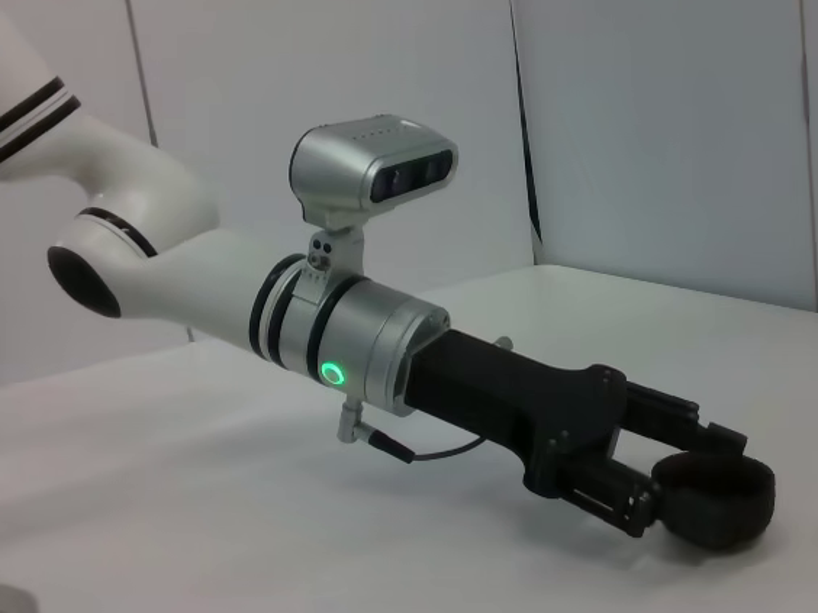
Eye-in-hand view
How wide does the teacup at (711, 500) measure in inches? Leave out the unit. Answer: 2.0
